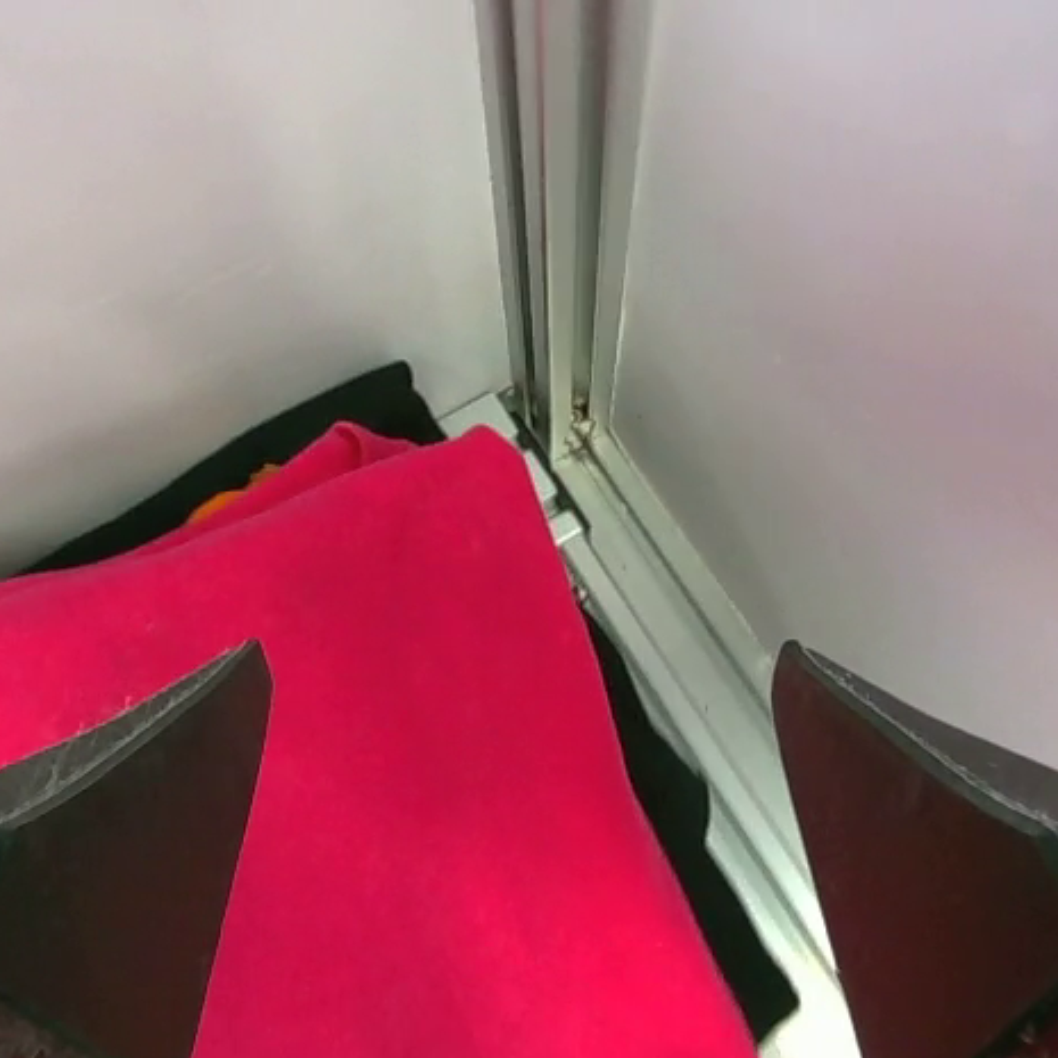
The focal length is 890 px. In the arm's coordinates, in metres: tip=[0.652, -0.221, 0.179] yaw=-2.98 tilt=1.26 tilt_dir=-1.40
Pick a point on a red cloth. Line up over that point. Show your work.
Red cloth: at (456, 911)
Where the gripper would land: (530, 755)
Offset right in the picture ≈ -0.018 m
Offset up in the picture ≈ -0.037 m
Picture right, in the arm's axes = (cos(yaw), sin(yaw)) = (cos(-2.98), sin(-2.98)) = (-0.987, -0.161)
Picture up, in the arm's axes = (-sin(yaw), cos(yaw)) = (0.161, -0.987)
Move = offset right × picture right + offset up × picture up = -0.018 × (-0.987, -0.161) + (-0.037) × (0.161, -0.987) = (0.012, 0.039) m
Target = tip + move = (0.652, -0.221) + (0.012, 0.039) = (0.664, -0.182) m
Distance to move = √(0.012² + 0.039²) = 0.041 m
Lined up to begin with (within 0.02 m)? 0.041 ≥ 0.02, so no
